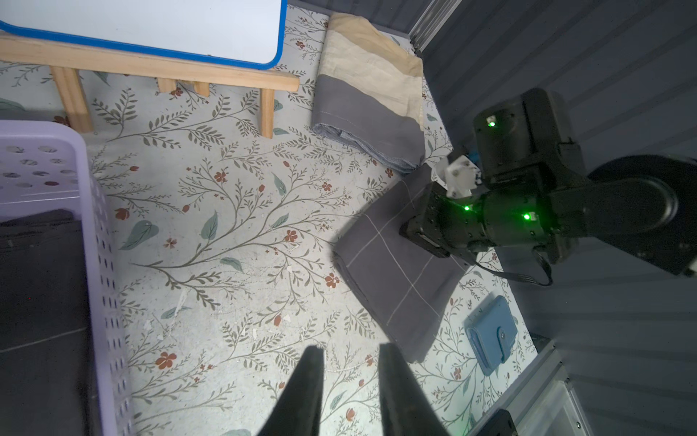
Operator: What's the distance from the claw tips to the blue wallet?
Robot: That's about 15.8 inches.
